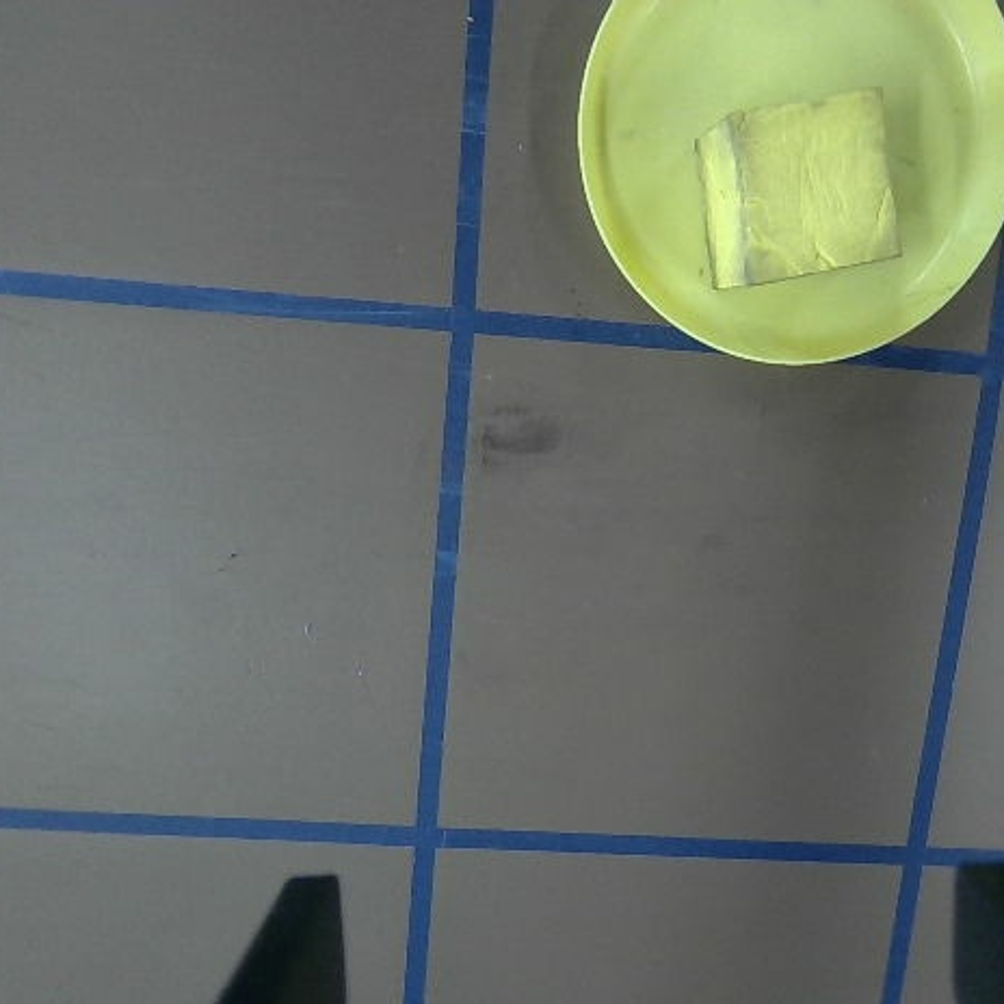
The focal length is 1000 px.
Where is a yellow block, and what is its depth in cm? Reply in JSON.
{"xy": [799, 189], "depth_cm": 36.5}
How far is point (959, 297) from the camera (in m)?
0.438
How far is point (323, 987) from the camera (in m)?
0.134
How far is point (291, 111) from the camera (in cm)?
40.3
